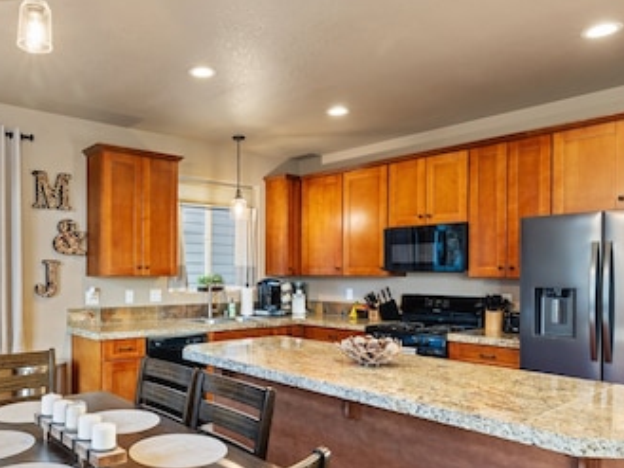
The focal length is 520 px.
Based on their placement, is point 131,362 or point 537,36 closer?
point 537,36

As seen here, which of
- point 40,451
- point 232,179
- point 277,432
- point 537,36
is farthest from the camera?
point 232,179

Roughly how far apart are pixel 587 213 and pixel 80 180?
3664mm

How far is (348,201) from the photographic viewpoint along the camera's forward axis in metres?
5.30

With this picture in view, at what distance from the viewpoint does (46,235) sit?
156 inches

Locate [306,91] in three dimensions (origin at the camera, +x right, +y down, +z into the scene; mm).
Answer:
(-77, -1004, 3895)

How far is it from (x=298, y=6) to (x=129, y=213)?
2.34 m

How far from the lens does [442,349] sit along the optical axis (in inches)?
163

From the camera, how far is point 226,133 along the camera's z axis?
4942 millimetres

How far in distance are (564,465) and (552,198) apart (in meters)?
2.58

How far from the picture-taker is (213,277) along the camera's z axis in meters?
5.09

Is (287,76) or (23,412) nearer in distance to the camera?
(23,412)

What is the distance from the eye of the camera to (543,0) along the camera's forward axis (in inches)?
110

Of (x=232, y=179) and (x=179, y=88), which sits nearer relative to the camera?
(x=179, y=88)

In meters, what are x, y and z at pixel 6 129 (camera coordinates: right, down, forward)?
(-2.32, -0.80, 3.70)

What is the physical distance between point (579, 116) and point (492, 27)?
1.69 m

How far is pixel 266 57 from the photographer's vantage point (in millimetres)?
3266

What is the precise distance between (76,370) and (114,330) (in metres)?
0.50

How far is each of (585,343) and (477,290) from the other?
1409 millimetres

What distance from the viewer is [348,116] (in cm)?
458

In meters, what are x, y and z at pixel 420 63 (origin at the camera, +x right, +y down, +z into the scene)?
(0.62, -1.03, 3.50)

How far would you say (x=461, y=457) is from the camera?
2.01 m

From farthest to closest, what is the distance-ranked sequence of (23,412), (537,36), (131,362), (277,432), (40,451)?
(131,362) → (537,36) → (277,432) → (23,412) → (40,451)
